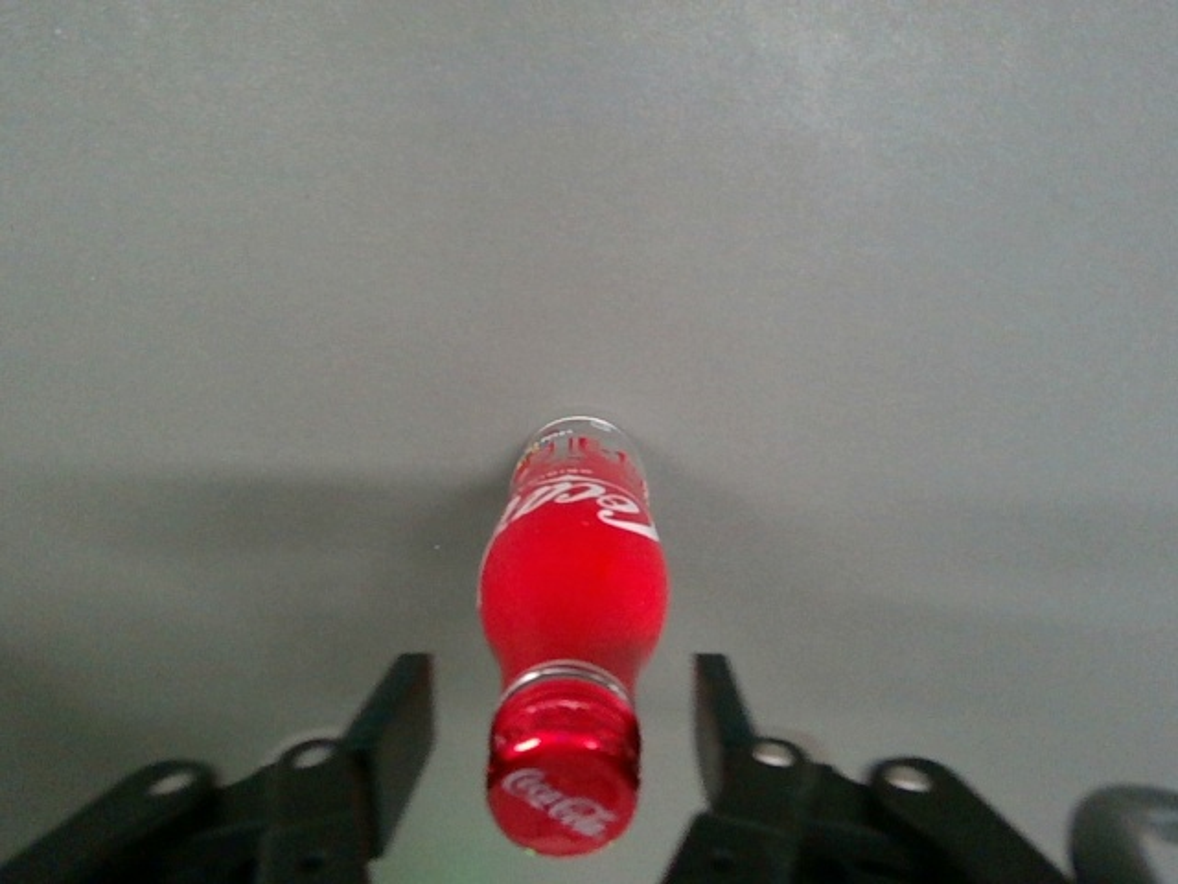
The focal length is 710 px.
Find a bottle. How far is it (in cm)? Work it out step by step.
Pixel: (575, 569)
Opposite edges: (486, 636), (658, 636)
Apparent span = 658 - 486 = 172 px
Real span ≈ 4.1 cm
Depth = focal length · real span / apparent span = 710 · 4.1 / 172 = 16.9 cm
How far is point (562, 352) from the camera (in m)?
0.285
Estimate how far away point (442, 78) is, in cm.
25.6
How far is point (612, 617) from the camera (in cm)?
15.9
